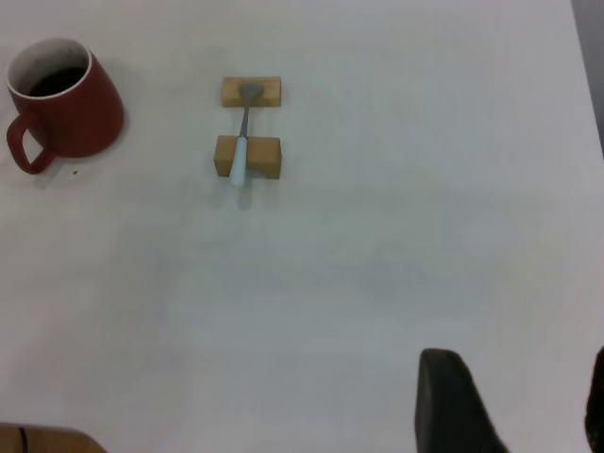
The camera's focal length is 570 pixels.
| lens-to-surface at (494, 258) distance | 20 inches. |
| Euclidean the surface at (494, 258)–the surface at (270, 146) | 9 inches. |
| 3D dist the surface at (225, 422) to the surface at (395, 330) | 6 inches. |
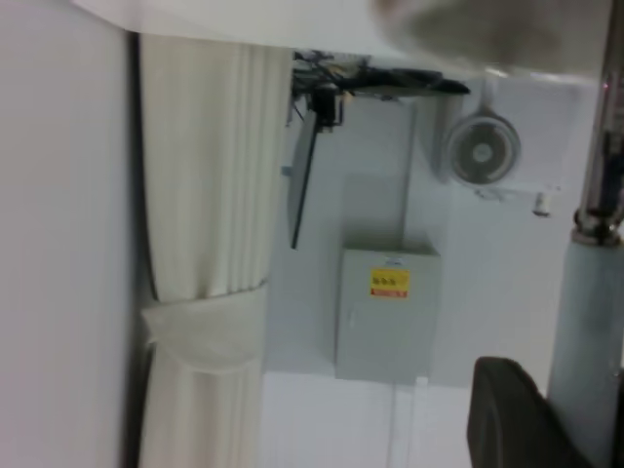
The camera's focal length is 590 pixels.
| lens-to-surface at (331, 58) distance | 51 inches. |
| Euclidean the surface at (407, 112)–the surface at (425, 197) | 17 inches. |
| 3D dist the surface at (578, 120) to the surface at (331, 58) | 72 inches. |
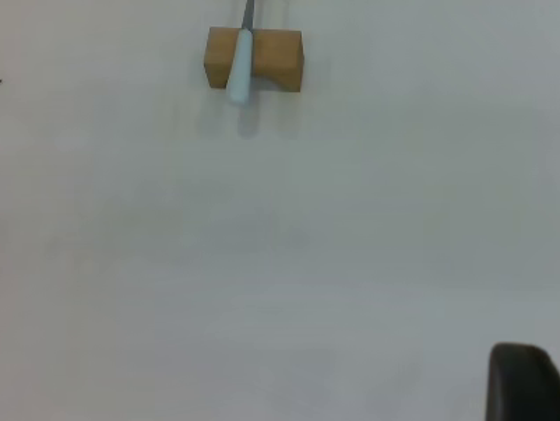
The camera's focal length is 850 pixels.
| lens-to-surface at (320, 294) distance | 19 inches. |
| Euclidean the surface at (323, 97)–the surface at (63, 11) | 8 inches. |
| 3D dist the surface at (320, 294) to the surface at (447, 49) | 7 inches. |
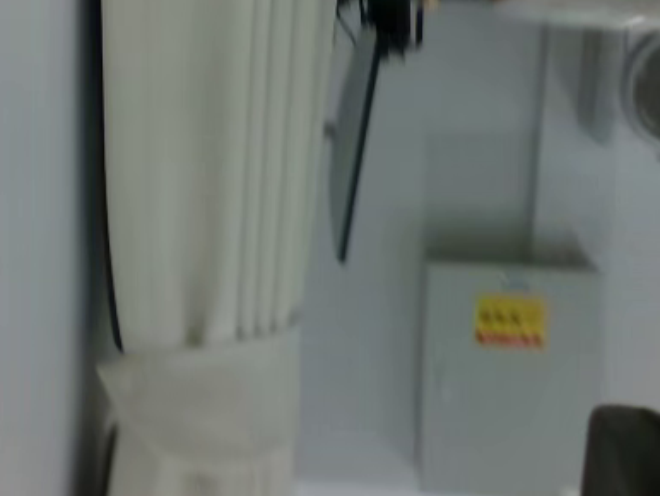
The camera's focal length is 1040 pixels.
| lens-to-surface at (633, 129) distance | 110 inches. |
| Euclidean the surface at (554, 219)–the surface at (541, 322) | 12 inches. |
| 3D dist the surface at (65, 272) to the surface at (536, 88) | 95 inches. |
